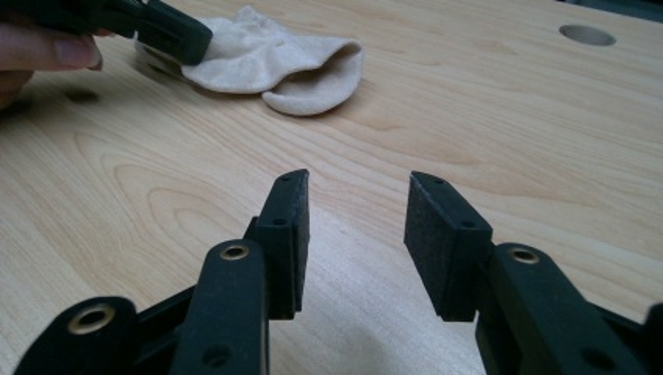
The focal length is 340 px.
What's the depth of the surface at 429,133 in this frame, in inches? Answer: 8.4
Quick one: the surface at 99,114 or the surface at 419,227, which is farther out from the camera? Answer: surface at 99,114
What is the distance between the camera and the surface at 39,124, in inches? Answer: 8.1
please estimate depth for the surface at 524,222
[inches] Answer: 6.5
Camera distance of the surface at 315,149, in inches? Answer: 7.8
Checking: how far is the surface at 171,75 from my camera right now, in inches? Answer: 9.9
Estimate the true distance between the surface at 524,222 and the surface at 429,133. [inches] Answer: 3.0
